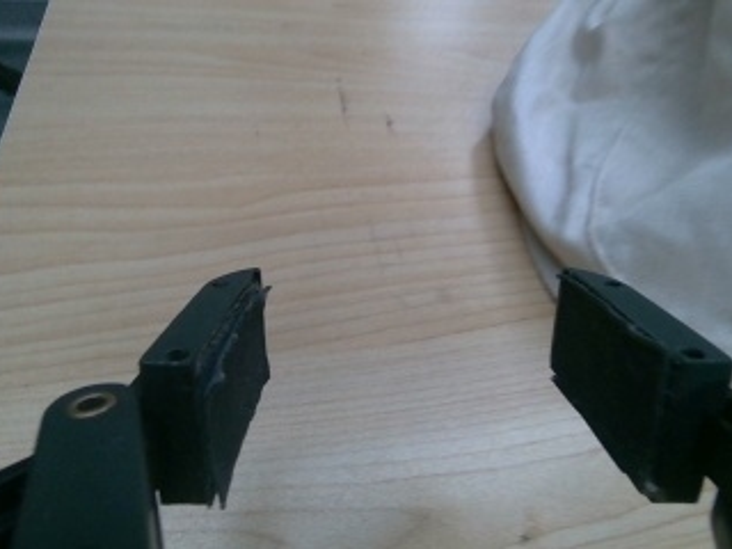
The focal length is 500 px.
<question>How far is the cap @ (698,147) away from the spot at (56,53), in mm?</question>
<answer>That's roughly 289 mm.</answer>
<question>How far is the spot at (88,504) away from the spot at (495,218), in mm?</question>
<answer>That's roughly 188 mm.</answer>
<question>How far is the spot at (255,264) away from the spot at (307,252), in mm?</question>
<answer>That's roughly 20 mm.</answer>
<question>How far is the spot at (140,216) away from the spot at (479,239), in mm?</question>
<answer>That's roughly 134 mm.</answer>
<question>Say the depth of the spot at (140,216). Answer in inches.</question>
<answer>Roughly 7 in.</answer>
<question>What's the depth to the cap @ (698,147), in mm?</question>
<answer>I'd say 171 mm.</answer>
